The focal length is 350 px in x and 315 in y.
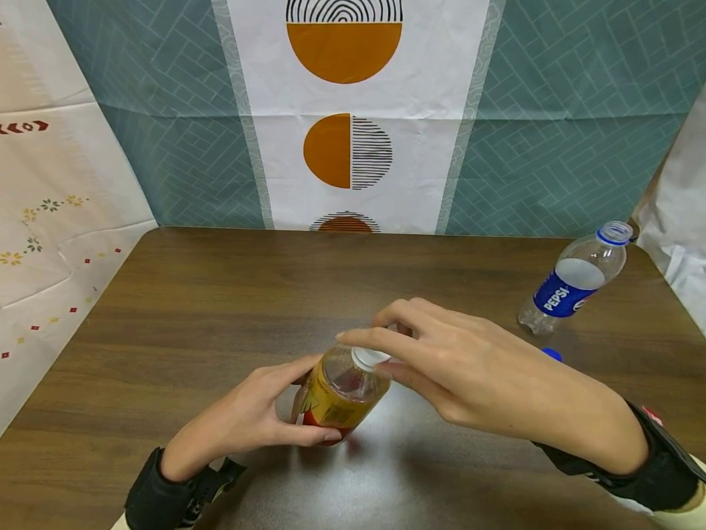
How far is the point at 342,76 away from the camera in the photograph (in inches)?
19.83

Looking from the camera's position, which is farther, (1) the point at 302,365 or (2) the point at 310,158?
(2) the point at 310,158

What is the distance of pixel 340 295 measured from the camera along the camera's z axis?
2.016 feet

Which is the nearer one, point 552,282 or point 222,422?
point 222,422

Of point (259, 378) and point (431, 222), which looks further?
point (431, 222)

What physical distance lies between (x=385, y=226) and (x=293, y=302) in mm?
257

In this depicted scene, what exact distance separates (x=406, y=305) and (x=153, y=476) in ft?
0.909

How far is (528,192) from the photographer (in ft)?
2.063

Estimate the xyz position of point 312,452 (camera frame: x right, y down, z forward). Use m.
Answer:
(-0.052, 0.266, 0.441)

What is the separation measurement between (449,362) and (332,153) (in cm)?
48.1

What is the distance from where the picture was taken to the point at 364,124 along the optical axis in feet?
1.833

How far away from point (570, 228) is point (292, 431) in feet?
2.096

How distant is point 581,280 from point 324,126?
1.467 feet

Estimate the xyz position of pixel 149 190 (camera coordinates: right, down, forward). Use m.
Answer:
(-0.425, -0.173, 0.712)

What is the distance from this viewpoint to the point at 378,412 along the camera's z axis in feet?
1.575

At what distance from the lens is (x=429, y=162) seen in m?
0.598

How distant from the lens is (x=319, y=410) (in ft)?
1.036

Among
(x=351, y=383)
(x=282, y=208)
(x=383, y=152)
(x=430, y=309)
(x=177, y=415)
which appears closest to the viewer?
(x=430, y=309)

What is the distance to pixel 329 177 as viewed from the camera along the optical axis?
0.631 metres

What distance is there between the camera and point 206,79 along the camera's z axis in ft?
1.657

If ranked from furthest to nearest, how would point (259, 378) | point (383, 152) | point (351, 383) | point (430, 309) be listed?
point (383, 152) → point (259, 378) → point (351, 383) → point (430, 309)

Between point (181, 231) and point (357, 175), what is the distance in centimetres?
39.8

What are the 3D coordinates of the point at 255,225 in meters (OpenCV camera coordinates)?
(-0.206, -0.092, 0.726)
